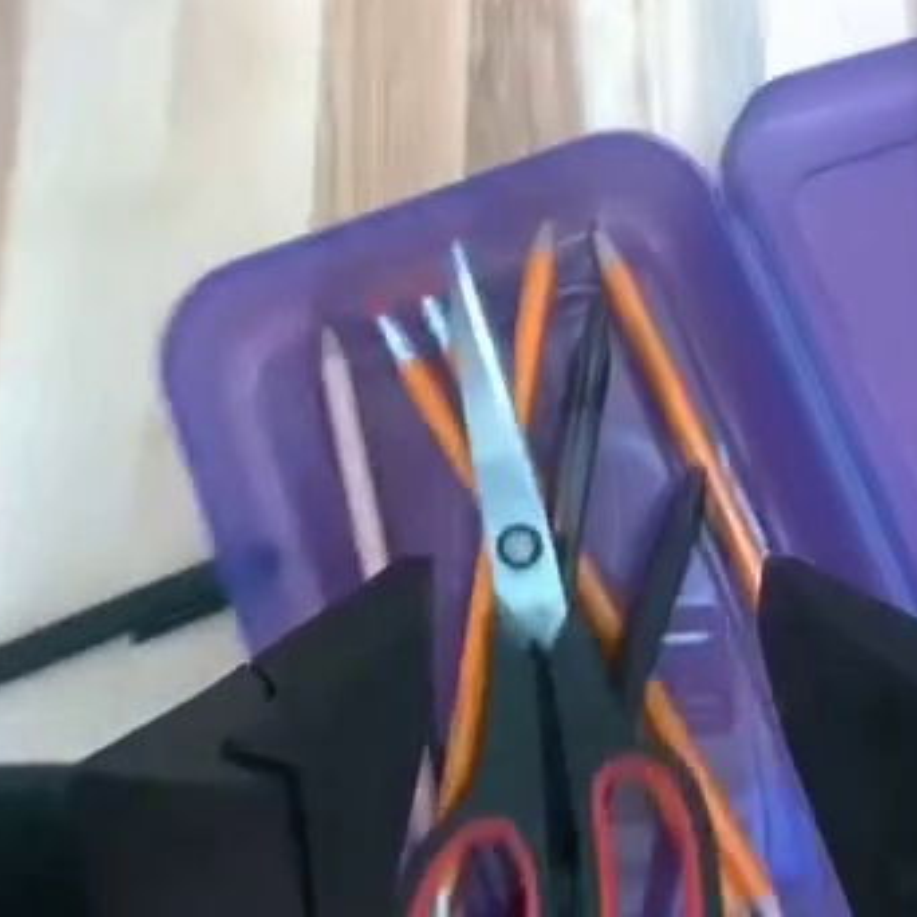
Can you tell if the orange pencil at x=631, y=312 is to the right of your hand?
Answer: yes
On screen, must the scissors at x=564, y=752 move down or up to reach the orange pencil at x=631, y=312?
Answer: up
